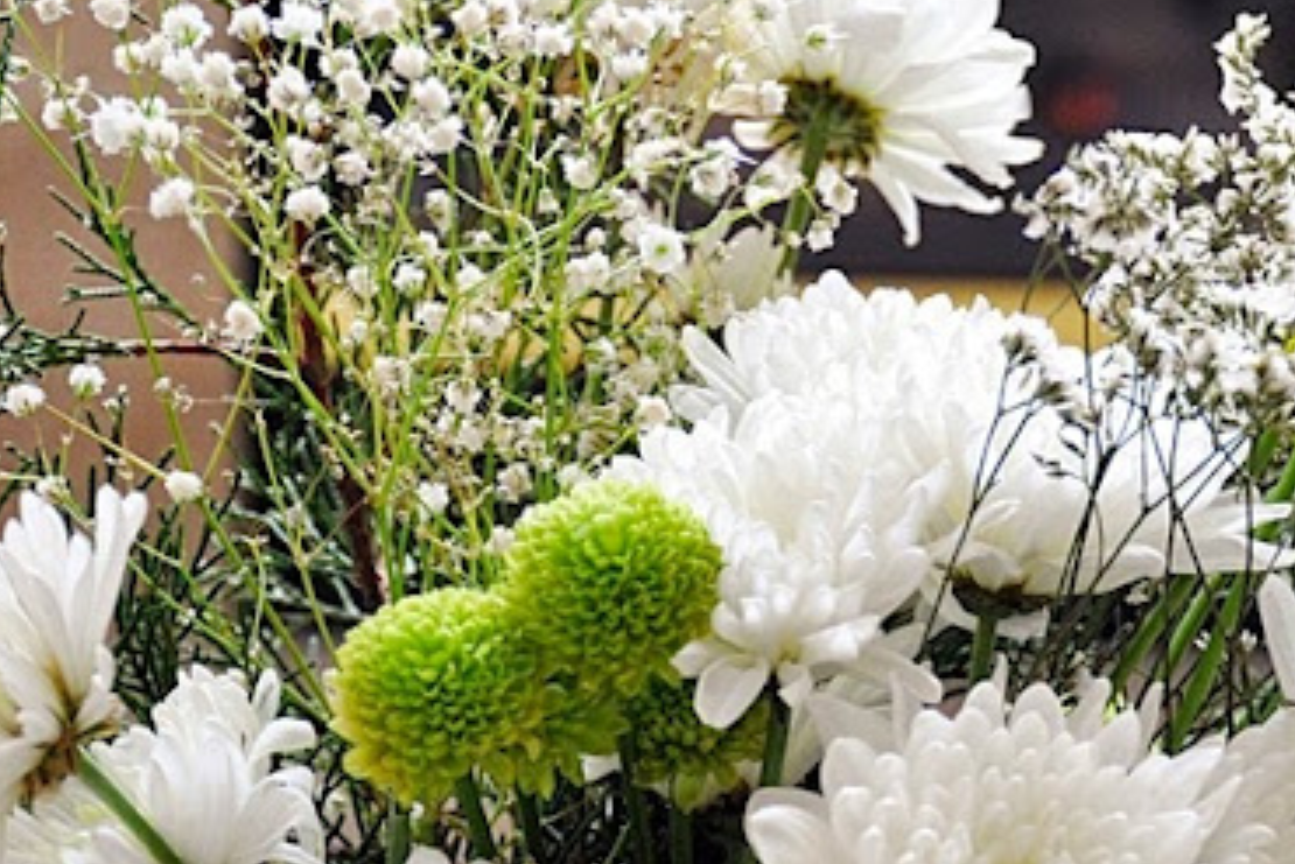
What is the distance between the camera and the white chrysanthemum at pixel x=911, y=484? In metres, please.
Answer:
~0.769 m
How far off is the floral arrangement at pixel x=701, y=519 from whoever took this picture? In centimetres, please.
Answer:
~76.4 cm
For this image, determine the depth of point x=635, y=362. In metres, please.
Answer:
~0.839 m
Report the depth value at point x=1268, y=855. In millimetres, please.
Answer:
~771 mm
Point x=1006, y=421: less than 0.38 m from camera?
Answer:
No
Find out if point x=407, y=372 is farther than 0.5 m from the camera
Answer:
Yes
